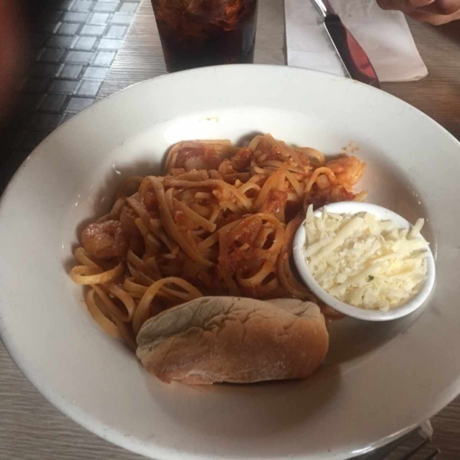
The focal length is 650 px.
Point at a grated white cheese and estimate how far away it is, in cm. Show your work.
Position in the image: (365, 258)
Opposite edges: (306, 239), (425, 277)
Span in the image = √((425 - 306)² + (277 - 239)²) = 125 px
Physical span ≈ 7.1 cm
Distance from the camera = focal length × physical span / span in the image = 650 × 7.1 / 125 = 36.9 cm
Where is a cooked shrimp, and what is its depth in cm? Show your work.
Position in the image: (105, 239)
Opposite edges: (81, 235), (127, 244)
Span in the image = √((127 - 81)² + (244 - 235)²) = 47 px
Physical span ≈ 2.8 cm
Distance from the camera = focal length × physical span / span in the image = 650 × 2.8 / 47 = 38.7 cm
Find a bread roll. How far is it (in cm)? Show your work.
Position in the image: (234, 341)
Opposite edges: (139, 345), (328, 336)
Span in the image = √((328 - 139)² + (345 - 336)²) = 189 px
Physical span ≈ 9.4 cm
Distance from the camera = focal length × physical span / span in the image = 650 × 9.4 / 189 = 32.3 cm
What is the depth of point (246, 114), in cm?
44.1
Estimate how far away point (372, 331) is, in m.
0.371
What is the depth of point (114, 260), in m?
0.399
